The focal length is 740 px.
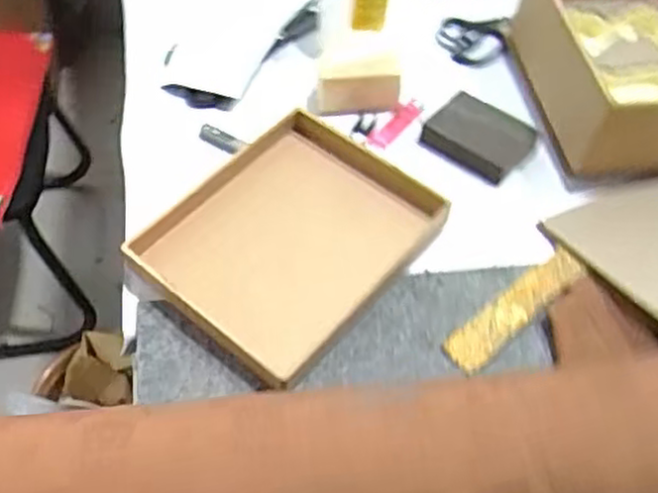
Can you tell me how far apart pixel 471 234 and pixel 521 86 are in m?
0.23

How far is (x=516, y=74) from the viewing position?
31.64 inches

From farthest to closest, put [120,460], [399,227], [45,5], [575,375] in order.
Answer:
[45,5] → [399,227] → [575,375] → [120,460]

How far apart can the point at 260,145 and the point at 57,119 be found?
1.03 meters

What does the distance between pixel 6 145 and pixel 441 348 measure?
97.0 cm

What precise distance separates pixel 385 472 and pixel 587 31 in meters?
0.53

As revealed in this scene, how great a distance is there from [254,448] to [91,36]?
1474 mm

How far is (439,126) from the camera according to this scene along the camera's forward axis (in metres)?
0.71

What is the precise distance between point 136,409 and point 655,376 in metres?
0.33

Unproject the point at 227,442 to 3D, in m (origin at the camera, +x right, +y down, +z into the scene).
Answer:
(-0.059, 0.115, 0.429)

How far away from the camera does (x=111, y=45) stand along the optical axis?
171.7 cm

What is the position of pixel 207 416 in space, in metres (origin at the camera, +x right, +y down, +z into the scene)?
(-0.075, 0.104, 0.450)

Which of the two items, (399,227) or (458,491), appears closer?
(458,491)

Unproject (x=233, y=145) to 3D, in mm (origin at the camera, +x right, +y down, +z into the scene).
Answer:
(-94, -99, 717)

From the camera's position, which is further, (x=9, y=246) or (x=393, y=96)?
(x=9, y=246)

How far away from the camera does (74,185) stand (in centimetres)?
164.6

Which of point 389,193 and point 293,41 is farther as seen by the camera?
point 293,41

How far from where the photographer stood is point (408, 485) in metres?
0.42

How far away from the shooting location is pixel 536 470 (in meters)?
0.44

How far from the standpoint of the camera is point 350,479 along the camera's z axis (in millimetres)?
423

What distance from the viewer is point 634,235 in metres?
0.67

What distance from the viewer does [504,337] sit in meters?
0.60

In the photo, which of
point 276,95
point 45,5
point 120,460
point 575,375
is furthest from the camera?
point 45,5
